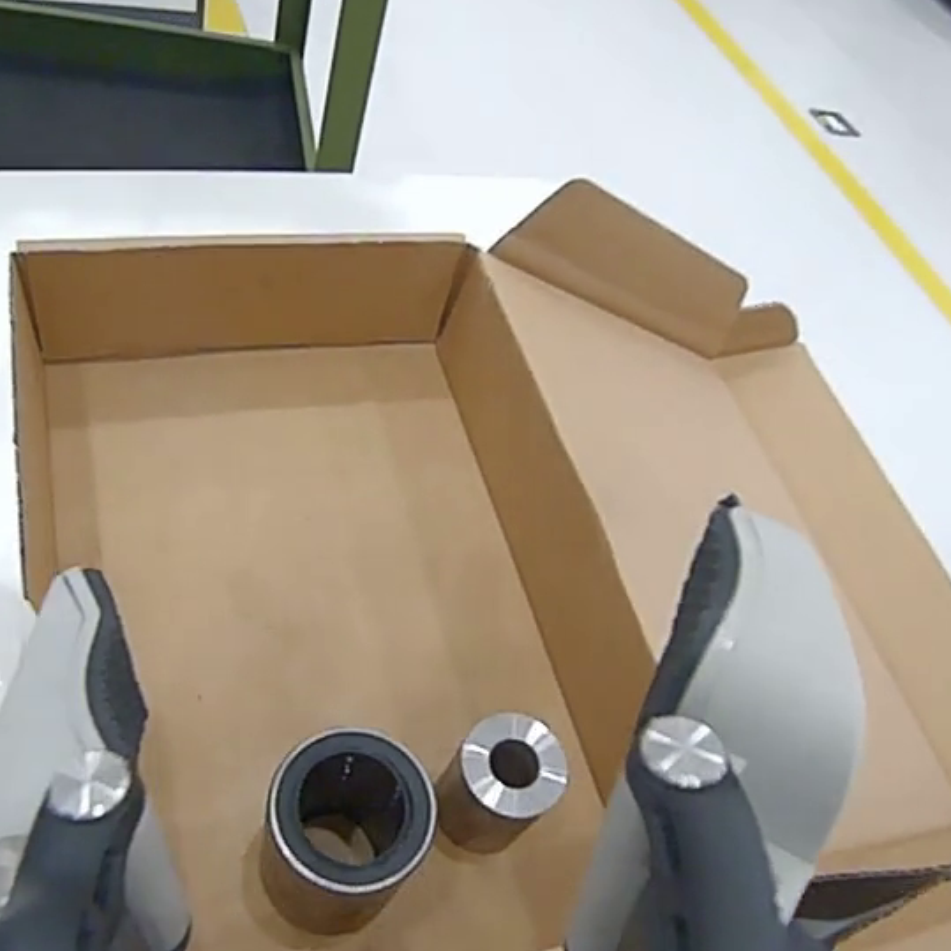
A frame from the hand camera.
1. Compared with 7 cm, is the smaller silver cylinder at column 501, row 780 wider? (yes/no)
No.
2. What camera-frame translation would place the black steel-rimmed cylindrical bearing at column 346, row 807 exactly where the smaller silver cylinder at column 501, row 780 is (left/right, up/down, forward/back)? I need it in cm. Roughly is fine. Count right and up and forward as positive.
(+6, +0, +2)
